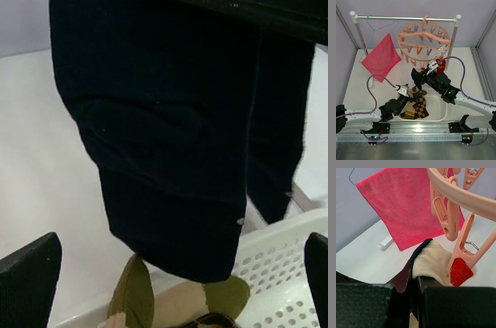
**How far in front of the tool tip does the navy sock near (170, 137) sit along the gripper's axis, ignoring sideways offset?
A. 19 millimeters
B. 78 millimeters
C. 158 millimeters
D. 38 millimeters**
D

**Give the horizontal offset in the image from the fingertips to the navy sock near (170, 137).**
5 millimeters to the left

